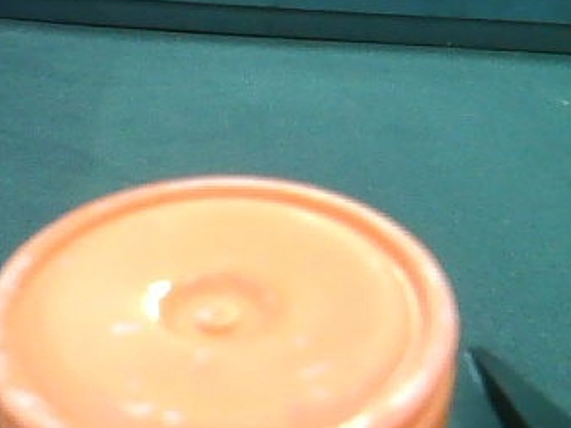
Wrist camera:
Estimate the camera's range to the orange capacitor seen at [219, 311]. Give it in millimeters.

It's 82 mm away.

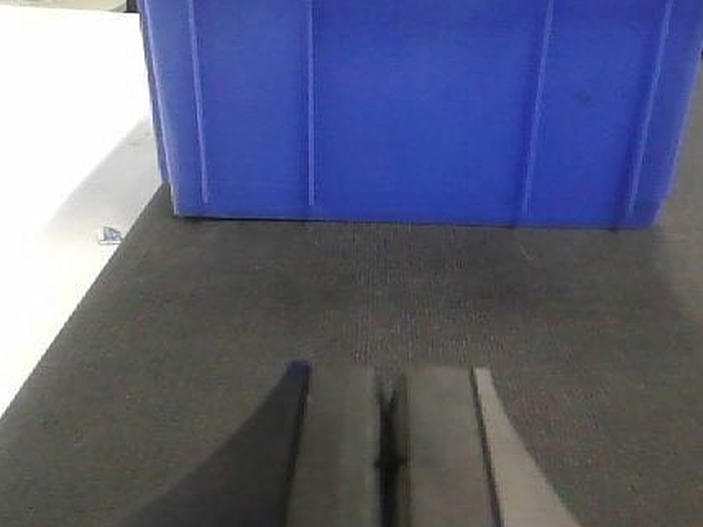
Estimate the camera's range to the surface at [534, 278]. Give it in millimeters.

It's 452 mm away.

